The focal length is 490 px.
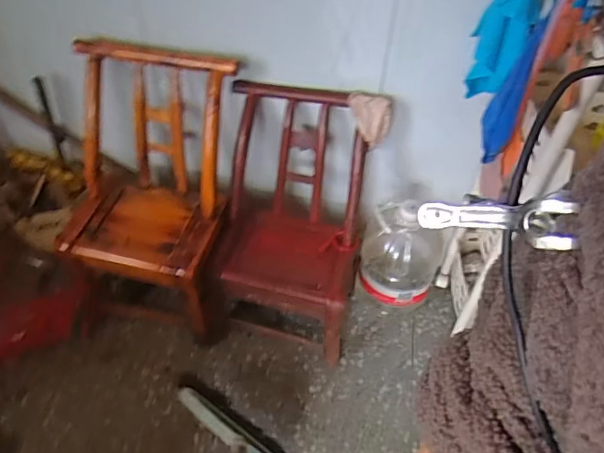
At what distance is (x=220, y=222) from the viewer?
3.999ft

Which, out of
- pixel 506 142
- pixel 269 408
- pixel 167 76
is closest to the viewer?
pixel 506 142

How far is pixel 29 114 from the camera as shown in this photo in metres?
1.439

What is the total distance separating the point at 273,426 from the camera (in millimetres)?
1300

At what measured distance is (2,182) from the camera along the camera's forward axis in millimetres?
1564

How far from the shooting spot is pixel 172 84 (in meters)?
1.219

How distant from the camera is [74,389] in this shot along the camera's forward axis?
137.0 cm

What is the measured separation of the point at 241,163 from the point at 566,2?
78.5cm

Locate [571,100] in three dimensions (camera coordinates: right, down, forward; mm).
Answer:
(431, -203, 792)

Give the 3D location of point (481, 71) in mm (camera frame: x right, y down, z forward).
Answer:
(379, -328, 1038)

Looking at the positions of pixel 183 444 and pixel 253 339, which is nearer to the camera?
pixel 183 444

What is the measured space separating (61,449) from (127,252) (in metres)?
0.530

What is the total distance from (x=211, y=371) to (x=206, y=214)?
1.560ft

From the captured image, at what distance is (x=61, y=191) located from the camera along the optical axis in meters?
1.456

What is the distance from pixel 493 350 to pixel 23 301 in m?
1.584

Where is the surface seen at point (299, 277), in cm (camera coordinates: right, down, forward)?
(-0.8, 12.8, 124.7)

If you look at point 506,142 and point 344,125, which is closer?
point 506,142

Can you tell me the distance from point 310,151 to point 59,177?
768 millimetres

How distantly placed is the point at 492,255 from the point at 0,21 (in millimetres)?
1446

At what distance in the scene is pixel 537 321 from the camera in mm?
231

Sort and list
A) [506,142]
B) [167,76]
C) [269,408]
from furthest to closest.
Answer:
1. [269,408]
2. [167,76]
3. [506,142]

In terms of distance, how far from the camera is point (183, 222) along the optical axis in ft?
4.298
